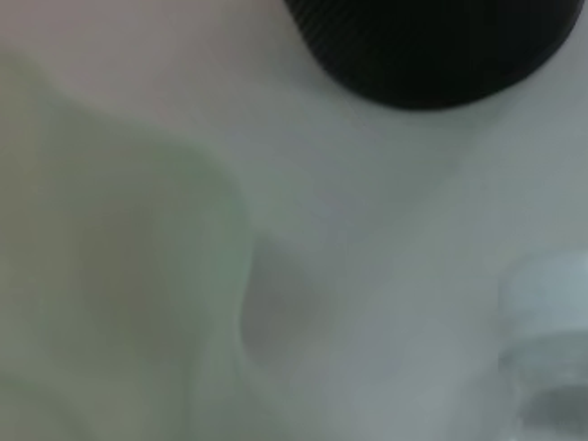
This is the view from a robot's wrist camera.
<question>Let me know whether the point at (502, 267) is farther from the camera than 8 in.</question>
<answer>yes</answer>
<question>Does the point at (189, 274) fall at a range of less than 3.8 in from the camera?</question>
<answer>no</answer>
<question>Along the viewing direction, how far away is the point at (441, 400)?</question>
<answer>9.9 in</answer>
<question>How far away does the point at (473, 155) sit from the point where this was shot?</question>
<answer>10.6 in</answer>
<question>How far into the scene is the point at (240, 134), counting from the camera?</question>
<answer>11.4 in</answer>
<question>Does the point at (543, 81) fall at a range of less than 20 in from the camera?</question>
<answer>yes</answer>
